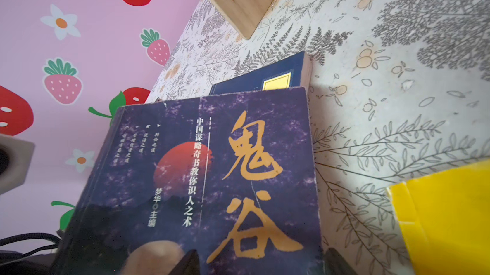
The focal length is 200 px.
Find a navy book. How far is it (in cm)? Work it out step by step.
Position in the image: (201, 180)
Endpoints: (72, 218), (318, 207)
Apparent size = sqrt((318 - 72)**2 + (218 - 207)**2) = 246 px
Real size ~ 15.3 cm
Depth = focal length * real size / apparent size = 200 * 15.3 / 246 = 12.4 cm
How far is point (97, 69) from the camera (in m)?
0.51
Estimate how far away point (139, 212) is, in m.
0.12
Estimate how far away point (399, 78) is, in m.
0.13
